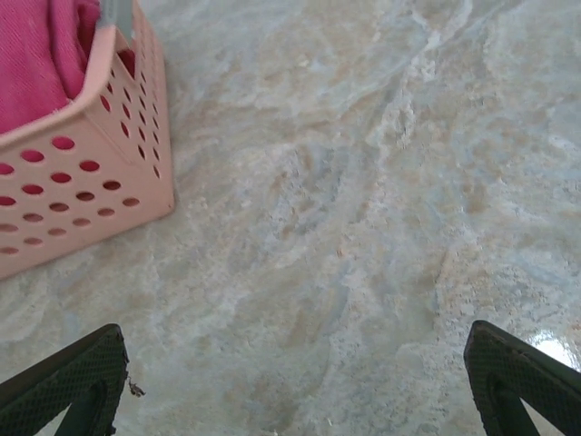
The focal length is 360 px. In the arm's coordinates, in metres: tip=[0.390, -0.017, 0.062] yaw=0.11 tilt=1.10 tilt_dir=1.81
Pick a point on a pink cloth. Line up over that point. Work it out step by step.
Pink cloth: at (45, 34)
Where the gripper would land: (328, 382)
Gap right in the image ≈ -0.101 m
Gap up in the image ≈ 0.130 m
Image right, in the arm's axes = (cos(yaw), sin(yaw)) = (cos(0.11), sin(0.11)) = (0.994, 0.110)
Image up, in the arm's axes = (-sin(yaw), cos(yaw)) = (-0.110, 0.994)
Move = gap right * image right + gap up * image up = -0.101 * (0.994, 0.110) + 0.130 * (-0.110, 0.994) = (-0.115, 0.118) m
Goal = tip + move = (0.390, -0.017) + (-0.115, 0.118) = (0.275, 0.101) m
Length of the move = sqrt((-0.115)^2 + 0.118^2) = 0.165 m
Already lined up (within 0.02 m)? 0.165 >= 0.02, so no
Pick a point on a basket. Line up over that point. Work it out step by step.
Basket: at (85, 170)
Where the gripper would land: (328, 382)
Gap right in the image ≈ -0.098 m
Gap up in the image ≈ 0.085 m
Image right, in the arm's axes = (cos(yaw), sin(yaw)) = (cos(0.11), sin(0.11)) = (0.994, 0.110)
Image up, in the arm's axes = (-sin(yaw), cos(yaw)) = (-0.110, 0.994)
Move = gap right * image right + gap up * image up = -0.098 * (0.994, 0.110) + 0.085 * (-0.110, 0.994) = (-0.107, 0.074) m
Goal = tip + move = (0.390, -0.017) + (-0.107, 0.074) = (0.283, 0.057) m
Length of the move = sqrt((-0.107)^2 + 0.074^2) = 0.130 m
Already lined up (within 0.02 m)? 0.130 >= 0.02, so no
